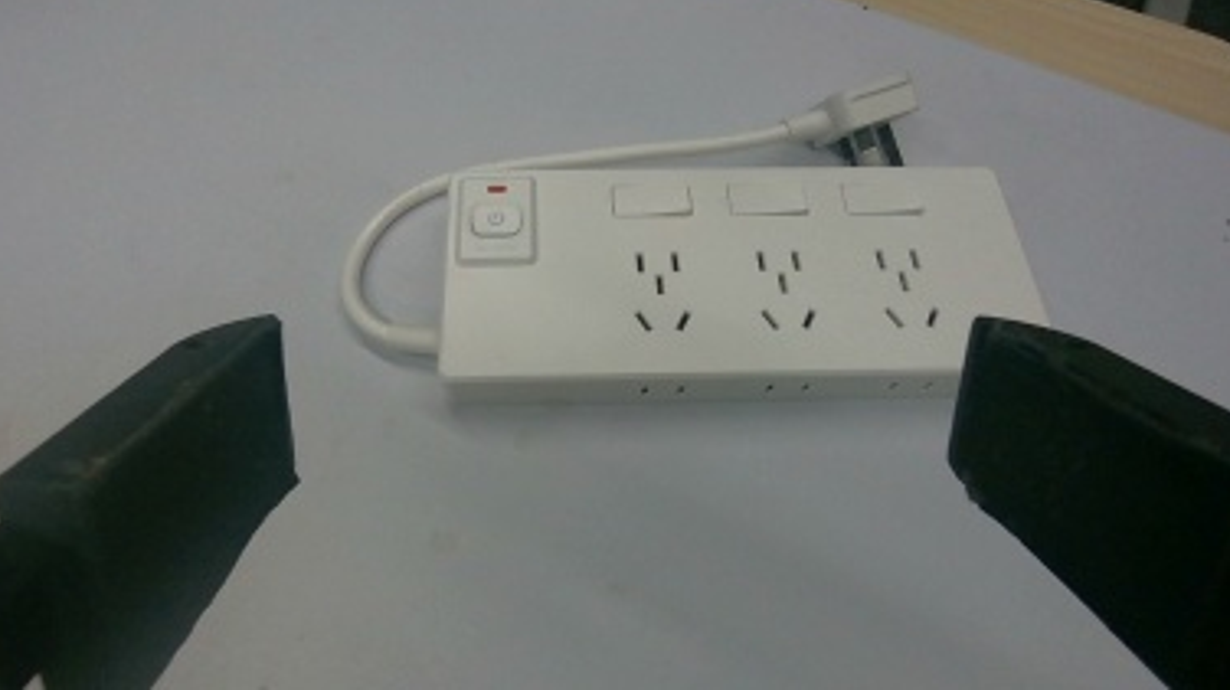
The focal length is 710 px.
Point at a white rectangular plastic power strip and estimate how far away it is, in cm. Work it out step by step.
Location: (780, 282)
Endpoints: (445, 287), (1030, 278)
Apparent size = √((1030 − 445)² + (287 − 278)²) = 585 px
True size ≈ 20.9 cm
Distance from the camera = focal length × true size / apparent size = 710 × 20.9 / 585 = 25.4 cm
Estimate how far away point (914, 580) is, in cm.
22.9
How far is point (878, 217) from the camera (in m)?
0.263
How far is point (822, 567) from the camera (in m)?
0.231
